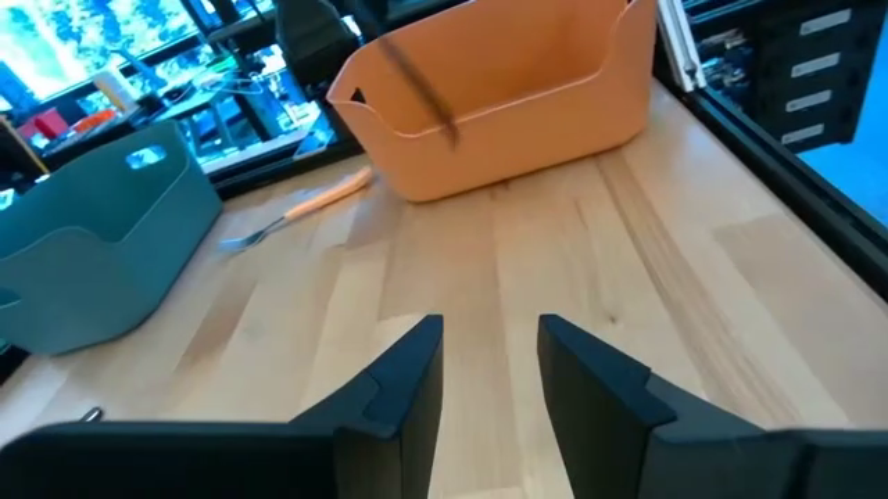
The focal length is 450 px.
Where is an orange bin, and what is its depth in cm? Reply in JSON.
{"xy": [534, 64], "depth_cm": 47.3}
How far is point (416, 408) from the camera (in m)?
0.067
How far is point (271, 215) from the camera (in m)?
0.530
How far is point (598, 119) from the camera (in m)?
0.362
